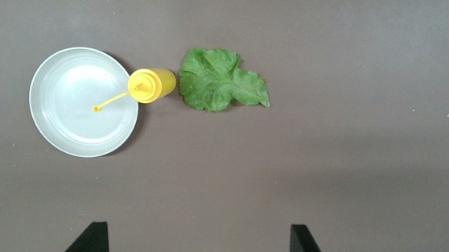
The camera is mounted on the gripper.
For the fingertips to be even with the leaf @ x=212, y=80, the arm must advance 0.404m.
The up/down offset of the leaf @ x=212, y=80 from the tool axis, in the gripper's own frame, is 0.081m up.
